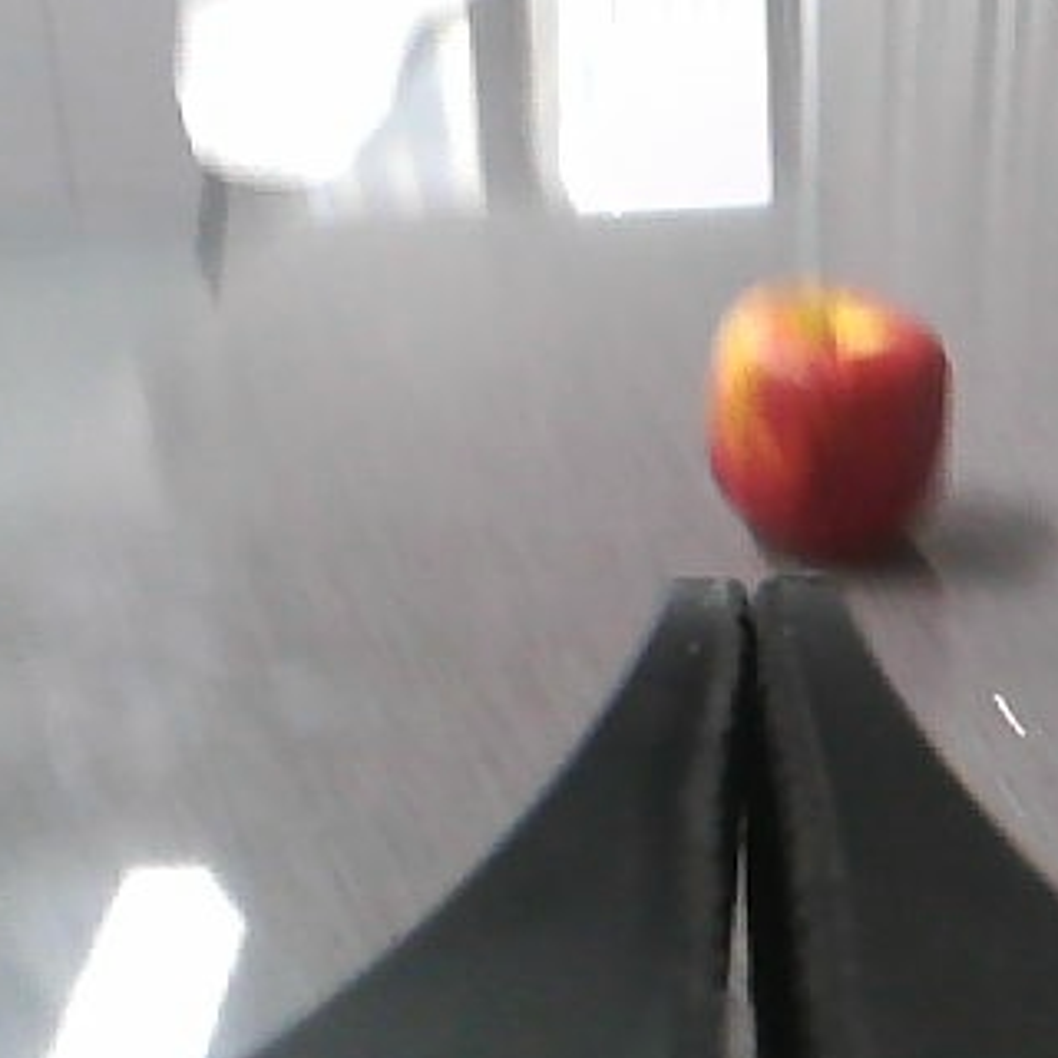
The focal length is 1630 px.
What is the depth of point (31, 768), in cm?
36.1
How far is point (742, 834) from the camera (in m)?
0.098
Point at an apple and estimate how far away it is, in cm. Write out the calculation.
Pixel: (828, 414)
Endpoints: (828, 289), (828, 557)
Size in pixels = 557 − 289 = 268 px
True size ≈ 7.8 cm
Depth = focal length × true size ÷ size in pixels = 1630 × 7.8 ÷ 268 = 47.4 cm
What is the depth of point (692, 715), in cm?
10.0
